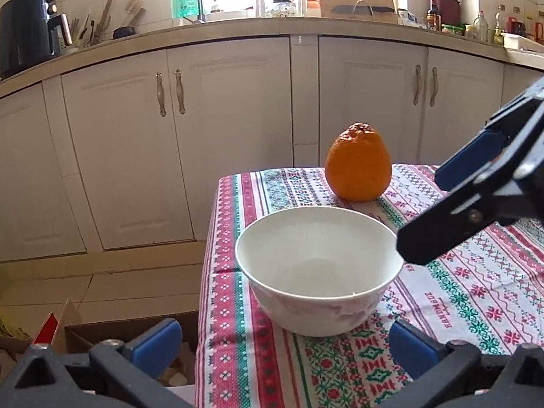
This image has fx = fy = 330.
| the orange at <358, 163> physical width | 80 mm |
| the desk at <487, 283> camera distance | 257 mm |
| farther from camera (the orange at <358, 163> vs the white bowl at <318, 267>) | The orange |
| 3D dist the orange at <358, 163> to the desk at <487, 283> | 188 mm |
